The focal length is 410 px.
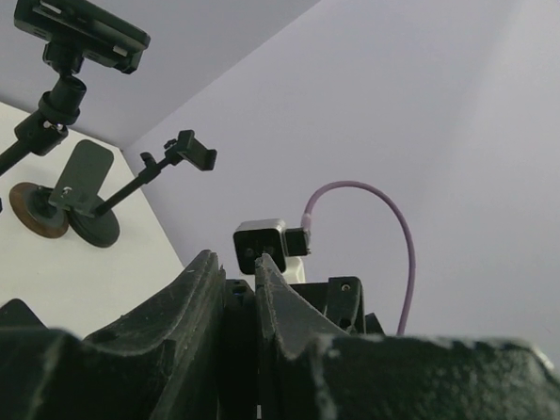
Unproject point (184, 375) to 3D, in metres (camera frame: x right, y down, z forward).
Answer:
(-0.016, 0.028, 0.067)

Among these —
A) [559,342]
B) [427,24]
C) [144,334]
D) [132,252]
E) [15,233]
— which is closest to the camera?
[144,334]

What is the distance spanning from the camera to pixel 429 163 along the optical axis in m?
0.855

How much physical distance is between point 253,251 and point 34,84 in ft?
1.856

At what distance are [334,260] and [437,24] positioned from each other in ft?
1.757

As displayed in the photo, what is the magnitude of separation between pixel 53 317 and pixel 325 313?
1.192 ft

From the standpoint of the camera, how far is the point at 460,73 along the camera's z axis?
85.8 centimetres

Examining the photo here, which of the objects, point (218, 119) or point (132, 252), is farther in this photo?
point (218, 119)

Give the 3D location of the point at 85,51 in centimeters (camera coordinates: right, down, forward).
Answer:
(-14.0, -11.4, 28.3)

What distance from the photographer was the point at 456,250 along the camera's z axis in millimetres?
836

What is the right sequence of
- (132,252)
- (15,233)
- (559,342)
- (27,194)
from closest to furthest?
(15,233)
(27,194)
(132,252)
(559,342)

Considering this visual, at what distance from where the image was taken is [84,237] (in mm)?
615

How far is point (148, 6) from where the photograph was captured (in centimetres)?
66.1

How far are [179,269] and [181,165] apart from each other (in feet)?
0.828

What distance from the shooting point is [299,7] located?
35.18 inches

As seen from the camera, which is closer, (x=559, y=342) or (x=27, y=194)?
(x=27, y=194)

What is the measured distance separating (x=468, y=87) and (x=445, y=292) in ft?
1.371

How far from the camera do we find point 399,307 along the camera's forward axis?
2.724 feet

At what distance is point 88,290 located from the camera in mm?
556

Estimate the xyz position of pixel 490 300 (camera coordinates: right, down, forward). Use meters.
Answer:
(0.410, 0.178, 0.820)

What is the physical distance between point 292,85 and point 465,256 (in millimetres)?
509

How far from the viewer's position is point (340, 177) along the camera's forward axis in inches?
34.67
